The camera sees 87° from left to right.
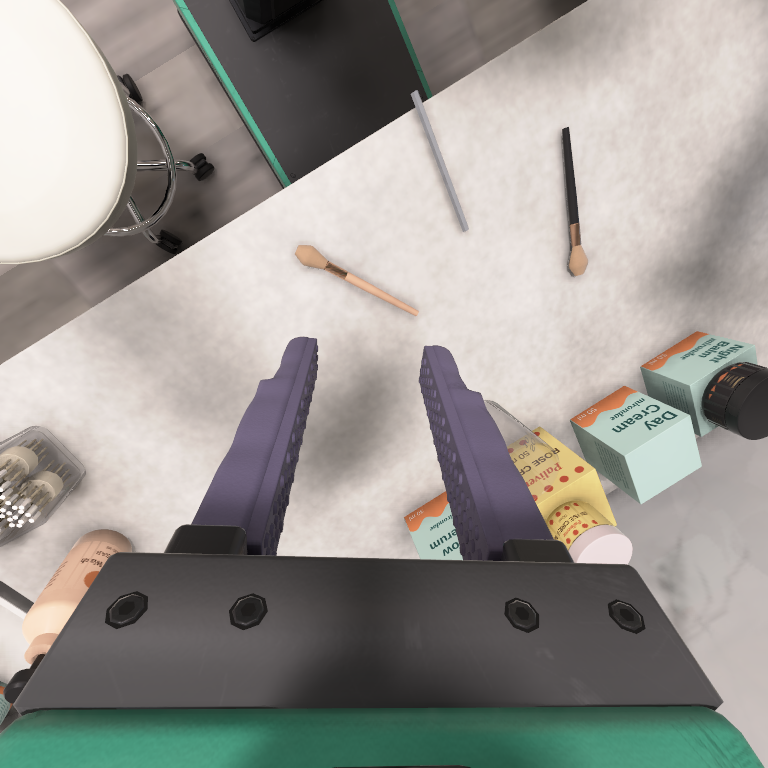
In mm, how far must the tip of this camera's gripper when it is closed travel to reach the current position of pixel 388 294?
327

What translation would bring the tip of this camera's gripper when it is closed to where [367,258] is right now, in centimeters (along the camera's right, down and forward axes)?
(-1.3, -13.6, 30.0)

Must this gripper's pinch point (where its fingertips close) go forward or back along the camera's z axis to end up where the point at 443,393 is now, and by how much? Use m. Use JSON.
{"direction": "back", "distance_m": 0.037}

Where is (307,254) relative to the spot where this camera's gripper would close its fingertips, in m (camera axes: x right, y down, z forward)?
(-0.078, -0.131, 0.271)

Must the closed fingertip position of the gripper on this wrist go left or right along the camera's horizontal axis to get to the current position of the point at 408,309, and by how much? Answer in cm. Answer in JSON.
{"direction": "right", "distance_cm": 3.6}

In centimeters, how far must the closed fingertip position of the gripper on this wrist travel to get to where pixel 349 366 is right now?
34.3

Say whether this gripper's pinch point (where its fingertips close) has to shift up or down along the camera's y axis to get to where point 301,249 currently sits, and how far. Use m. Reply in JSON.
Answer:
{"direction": "up", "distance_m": 0.136}

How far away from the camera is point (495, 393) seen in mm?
570

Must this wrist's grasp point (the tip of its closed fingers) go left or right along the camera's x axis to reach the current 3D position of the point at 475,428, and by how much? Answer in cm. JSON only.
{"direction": "right", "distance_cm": 3.2}

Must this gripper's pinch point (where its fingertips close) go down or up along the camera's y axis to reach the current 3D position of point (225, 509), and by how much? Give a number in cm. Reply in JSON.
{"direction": "down", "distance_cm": 3.5}

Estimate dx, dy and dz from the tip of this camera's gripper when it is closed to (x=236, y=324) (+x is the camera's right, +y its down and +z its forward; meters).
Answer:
(-0.163, -0.058, 0.294)

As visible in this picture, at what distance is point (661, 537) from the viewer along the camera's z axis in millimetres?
593

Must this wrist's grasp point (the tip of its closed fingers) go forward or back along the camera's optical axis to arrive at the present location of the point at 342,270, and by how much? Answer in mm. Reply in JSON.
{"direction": "forward", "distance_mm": 288}

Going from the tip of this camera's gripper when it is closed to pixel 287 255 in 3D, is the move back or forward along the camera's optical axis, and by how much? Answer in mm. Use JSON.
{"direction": "forward", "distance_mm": 281}

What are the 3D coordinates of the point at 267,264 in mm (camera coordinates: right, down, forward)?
(-129, -133, 447)

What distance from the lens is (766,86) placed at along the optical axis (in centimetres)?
50.2

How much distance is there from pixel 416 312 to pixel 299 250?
15.4cm

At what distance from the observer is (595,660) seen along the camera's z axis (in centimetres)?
5.1
